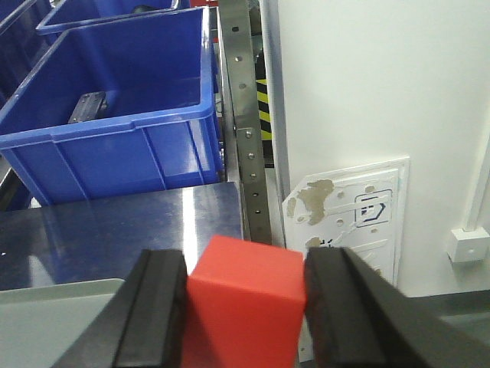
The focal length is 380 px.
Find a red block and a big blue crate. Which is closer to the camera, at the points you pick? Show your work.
Red block: at (246, 285), depth ≈ 9.3 cm
Big blue crate: at (155, 142), depth ≈ 60.9 cm
Depths: 9.3 < 60.9
Closer to the camera: red block
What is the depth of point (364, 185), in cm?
93.2
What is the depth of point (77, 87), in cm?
90.6
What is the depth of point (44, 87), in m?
0.756
